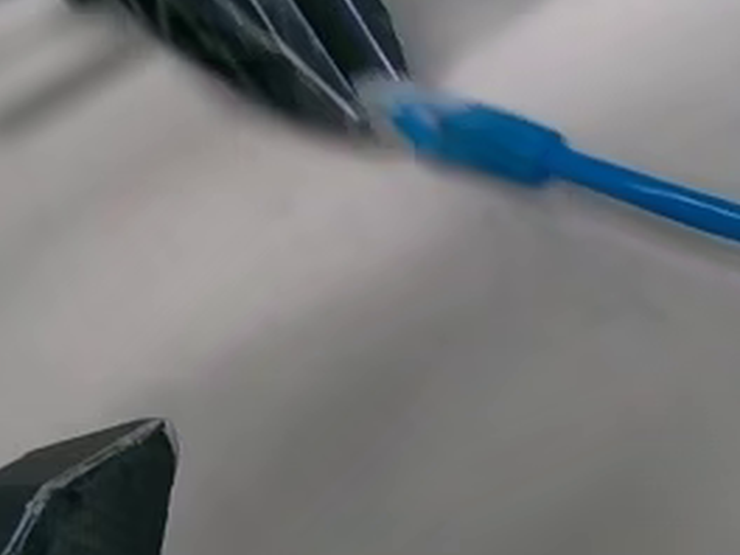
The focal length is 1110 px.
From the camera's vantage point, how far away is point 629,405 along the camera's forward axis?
0.143 m

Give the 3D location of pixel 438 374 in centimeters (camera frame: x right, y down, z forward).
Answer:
(1.0, 1.4, 15.6)

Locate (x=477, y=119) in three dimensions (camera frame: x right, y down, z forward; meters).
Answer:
(0.018, -0.026, 0.182)

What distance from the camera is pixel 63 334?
0.180 meters

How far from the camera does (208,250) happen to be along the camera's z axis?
0.187 metres

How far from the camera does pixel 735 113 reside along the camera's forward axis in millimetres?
184

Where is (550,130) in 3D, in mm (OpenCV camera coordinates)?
(29, -24, 179)

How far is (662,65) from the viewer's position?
197 mm

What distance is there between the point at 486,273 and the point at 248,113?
6.4 cm

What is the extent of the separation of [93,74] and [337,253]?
0.078m

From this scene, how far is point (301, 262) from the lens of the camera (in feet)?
0.590

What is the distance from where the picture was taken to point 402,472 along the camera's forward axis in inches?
5.62

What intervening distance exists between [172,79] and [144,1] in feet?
0.051

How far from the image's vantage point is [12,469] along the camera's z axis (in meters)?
0.082

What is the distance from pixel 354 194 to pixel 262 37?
33 millimetres

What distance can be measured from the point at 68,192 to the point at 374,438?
0.282 feet

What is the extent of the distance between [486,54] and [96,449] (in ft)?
0.459

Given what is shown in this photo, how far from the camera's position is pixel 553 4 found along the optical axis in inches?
8.50
